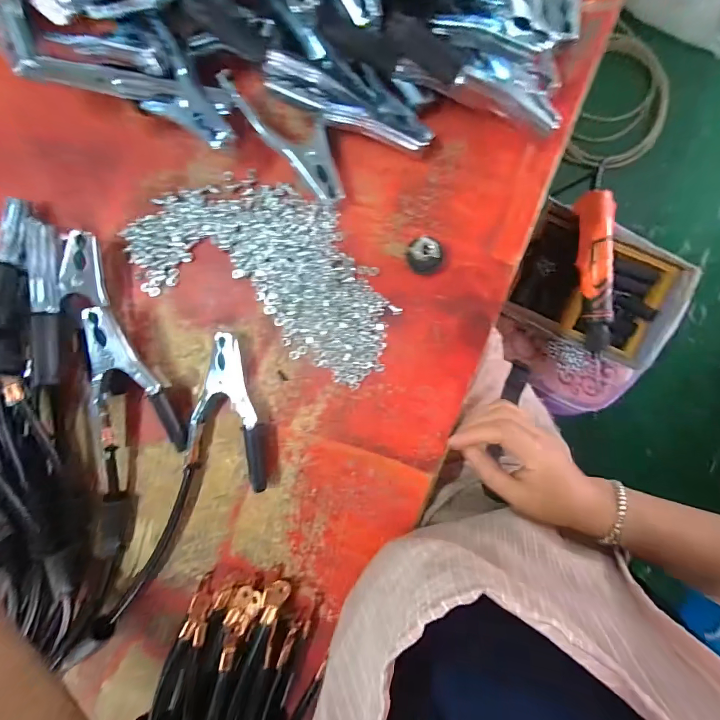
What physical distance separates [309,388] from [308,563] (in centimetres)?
17.1

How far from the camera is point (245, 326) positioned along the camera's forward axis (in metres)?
0.351

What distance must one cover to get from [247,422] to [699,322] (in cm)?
134.6

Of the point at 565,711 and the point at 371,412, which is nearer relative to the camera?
the point at 565,711

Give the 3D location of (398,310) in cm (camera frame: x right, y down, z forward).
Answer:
(3.4, -4.5, 33.4)

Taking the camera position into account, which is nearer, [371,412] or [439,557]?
[439,557]

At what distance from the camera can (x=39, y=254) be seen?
322mm

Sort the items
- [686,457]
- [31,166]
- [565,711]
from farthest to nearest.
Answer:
[686,457] → [31,166] → [565,711]

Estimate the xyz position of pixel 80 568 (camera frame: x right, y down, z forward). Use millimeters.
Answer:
(-283, 211, 378)

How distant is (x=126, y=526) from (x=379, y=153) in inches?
17.35

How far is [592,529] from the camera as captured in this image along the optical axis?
0.973ft

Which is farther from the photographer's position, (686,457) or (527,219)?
(686,457)

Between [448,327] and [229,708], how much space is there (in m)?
0.392

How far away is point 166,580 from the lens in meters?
0.378

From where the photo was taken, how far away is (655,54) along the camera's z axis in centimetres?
99.8

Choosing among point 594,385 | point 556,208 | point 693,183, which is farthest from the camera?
point 693,183

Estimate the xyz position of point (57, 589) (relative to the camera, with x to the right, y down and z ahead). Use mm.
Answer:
(-295, 223, 362)

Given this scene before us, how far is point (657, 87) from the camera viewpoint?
3.347ft

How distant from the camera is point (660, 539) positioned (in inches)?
12.52

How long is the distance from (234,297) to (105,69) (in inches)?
7.99

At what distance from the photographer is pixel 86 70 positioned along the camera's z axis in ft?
0.959

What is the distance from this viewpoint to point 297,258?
0.335 meters

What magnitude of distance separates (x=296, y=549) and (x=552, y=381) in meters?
0.494
